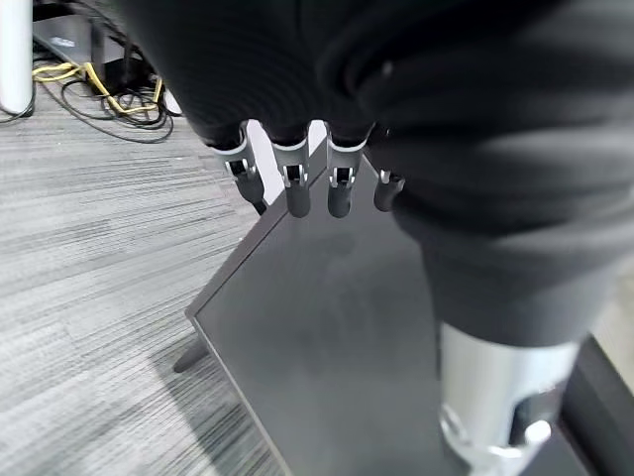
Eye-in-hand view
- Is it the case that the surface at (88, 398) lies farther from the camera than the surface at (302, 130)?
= Yes
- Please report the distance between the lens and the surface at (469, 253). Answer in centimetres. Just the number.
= 6.1
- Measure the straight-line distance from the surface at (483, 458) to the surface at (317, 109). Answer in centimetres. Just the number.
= 10.8
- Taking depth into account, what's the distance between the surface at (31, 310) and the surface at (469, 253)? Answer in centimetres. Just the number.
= 78.6
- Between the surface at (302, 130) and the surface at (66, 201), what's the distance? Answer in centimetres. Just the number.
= 81.7
